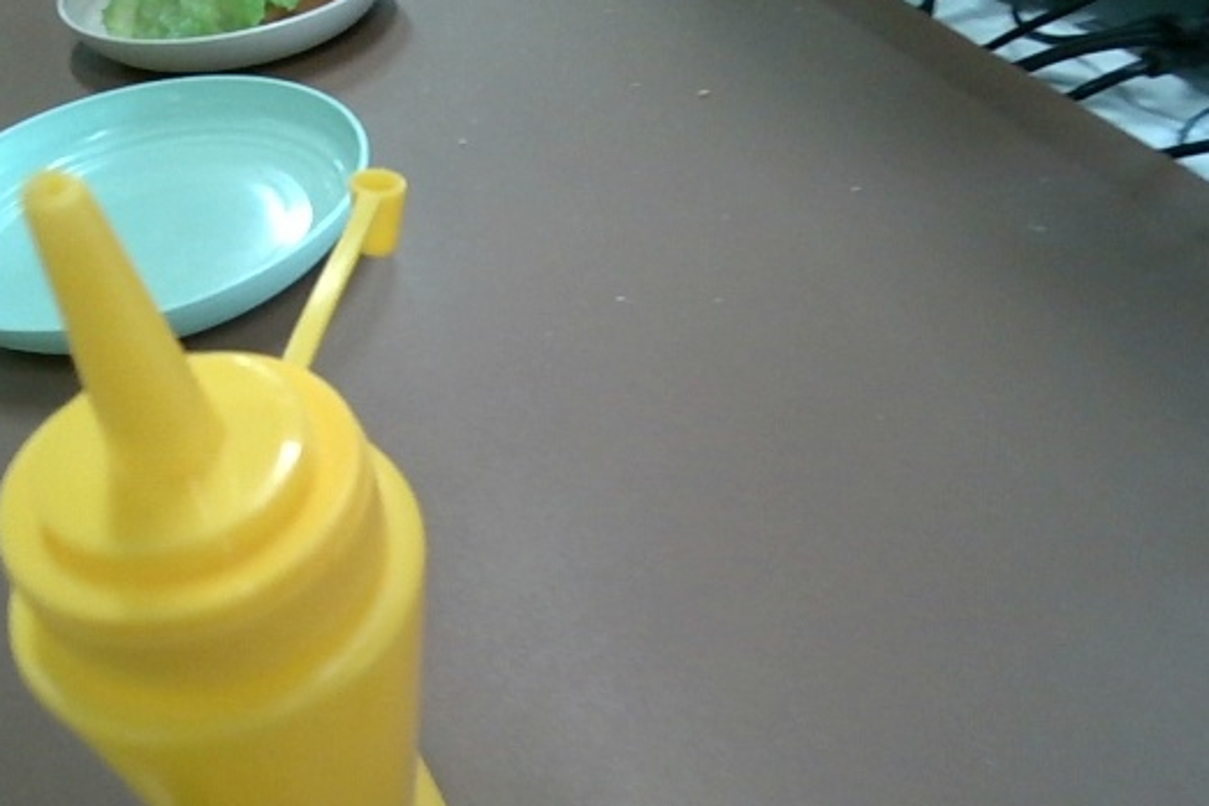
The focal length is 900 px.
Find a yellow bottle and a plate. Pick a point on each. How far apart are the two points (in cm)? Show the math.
Yellow bottle: at (214, 550), depth ~ 7.7 cm
Plate: at (218, 177), depth ~ 42.3 cm
Difference across the image ~ 20.6 cm
Depth difference = 42.3 - 7.7 = 34.6 cm
Total distance = sqrt(difference across the image**2 + depth difference**2) = sqrt(20.6**2 + 34.6**2) = 40.3 cm
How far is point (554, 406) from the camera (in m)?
0.32
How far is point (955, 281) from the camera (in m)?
0.34
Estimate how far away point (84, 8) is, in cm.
53.3
